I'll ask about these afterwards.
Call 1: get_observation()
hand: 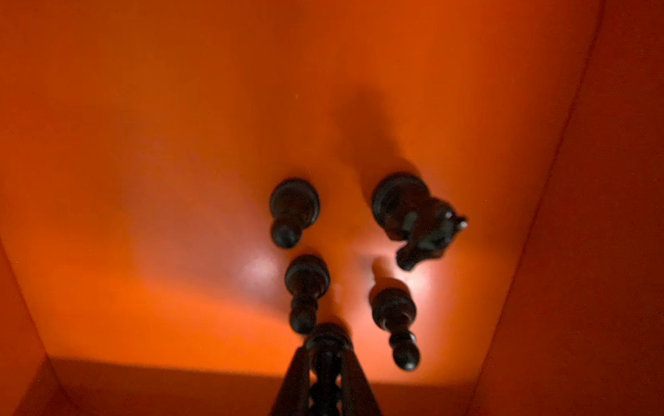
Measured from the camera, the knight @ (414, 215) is 7 cm away.
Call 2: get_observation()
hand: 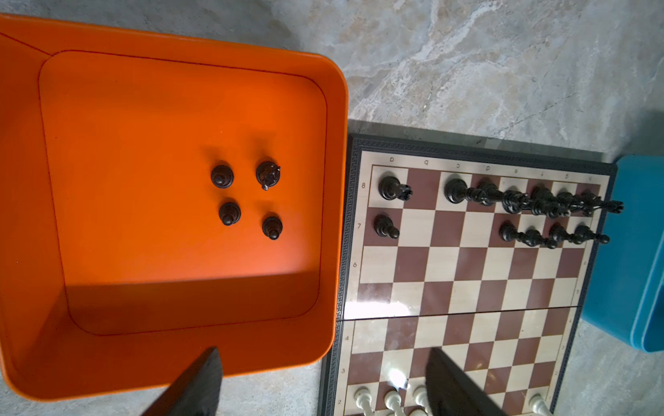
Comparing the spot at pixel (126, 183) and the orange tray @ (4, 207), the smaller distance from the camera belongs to the orange tray @ (4, 207).
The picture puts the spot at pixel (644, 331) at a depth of 28 cm.
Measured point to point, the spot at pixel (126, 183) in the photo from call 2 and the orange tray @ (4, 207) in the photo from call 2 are 6 cm apart.
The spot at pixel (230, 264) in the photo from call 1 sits 10 cm from the camera.
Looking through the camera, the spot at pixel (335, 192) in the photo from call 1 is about 9 cm away.
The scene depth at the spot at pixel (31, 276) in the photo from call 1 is 10 cm.
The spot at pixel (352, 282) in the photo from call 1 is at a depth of 10 cm.
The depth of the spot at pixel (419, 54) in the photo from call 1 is 7 cm.
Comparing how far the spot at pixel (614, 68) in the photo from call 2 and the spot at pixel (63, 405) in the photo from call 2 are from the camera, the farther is the spot at pixel (614, 68) in the photo from call 2.
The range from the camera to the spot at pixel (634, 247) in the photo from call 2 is 28 cm.
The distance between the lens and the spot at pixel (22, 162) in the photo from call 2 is 15 cm.
